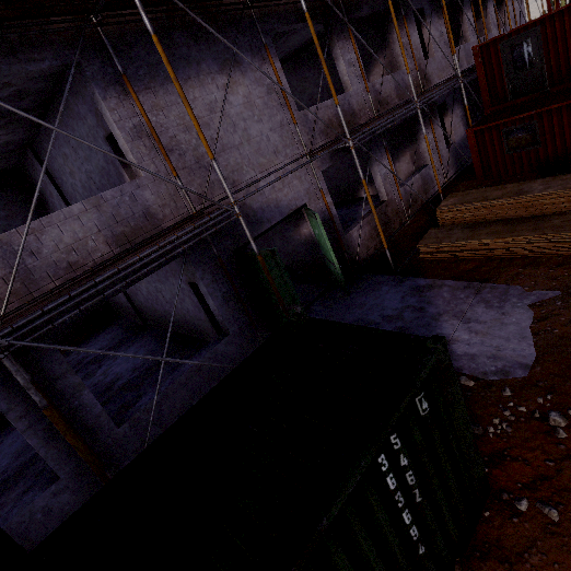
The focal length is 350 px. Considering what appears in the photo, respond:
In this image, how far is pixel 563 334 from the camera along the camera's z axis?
640 centimetres

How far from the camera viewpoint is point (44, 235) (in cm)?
596

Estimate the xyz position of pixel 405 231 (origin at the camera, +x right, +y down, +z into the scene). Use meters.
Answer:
(4.64, -2.13, 13.39)

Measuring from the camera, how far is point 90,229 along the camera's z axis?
6413 millimetres

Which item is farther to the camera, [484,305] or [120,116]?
[484,305]

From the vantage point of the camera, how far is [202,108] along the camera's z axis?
25.5 ft

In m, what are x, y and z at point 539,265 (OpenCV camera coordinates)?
(5.99, -0.50, 8.16)

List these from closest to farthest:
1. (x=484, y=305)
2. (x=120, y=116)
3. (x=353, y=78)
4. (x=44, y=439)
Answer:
(x=44, y=439), (x=120, y=116), (x=484, y=305), (x=353, y=78)

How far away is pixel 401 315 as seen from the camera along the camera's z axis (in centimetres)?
854

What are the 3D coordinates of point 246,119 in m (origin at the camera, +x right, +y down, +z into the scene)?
(-0.98, -4.20, 8.58)

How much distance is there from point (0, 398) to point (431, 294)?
8.90m

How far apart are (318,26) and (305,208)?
8458 millimetres

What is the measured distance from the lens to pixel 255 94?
8.73 m

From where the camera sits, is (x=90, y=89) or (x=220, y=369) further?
(x=220, y=369)

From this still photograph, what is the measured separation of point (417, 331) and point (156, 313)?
9.37 metres

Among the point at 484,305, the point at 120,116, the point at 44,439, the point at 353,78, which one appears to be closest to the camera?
the point at 44,439

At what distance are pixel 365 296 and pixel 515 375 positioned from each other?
13.9 feet

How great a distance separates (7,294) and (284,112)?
7.64 meters

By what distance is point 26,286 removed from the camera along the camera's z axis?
584cm

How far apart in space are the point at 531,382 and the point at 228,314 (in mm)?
6075

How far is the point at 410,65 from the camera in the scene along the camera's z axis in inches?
543

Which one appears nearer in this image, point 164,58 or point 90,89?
point 164,58

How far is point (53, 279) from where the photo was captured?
6081mm
